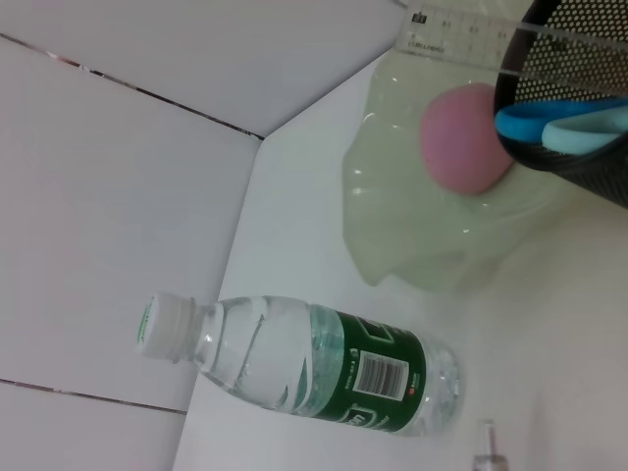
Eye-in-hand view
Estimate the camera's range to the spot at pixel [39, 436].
29 inches.
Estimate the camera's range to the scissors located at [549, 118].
8 inches.
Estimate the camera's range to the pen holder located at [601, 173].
7 inches.
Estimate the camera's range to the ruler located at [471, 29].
8 inches.
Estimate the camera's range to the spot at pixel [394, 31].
22 inches.
